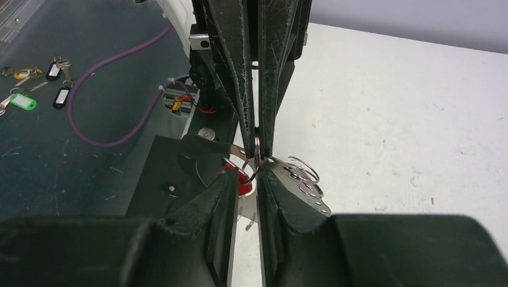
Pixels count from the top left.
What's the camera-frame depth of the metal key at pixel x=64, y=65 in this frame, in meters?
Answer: Roughly 0.51 metres
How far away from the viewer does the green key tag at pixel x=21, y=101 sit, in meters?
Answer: Roughly 0.47 metres
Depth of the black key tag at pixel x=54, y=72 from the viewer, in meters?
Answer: Roughly 0.50 metres
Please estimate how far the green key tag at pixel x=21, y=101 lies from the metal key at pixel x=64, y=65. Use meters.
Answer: Roughly 0.10 metres
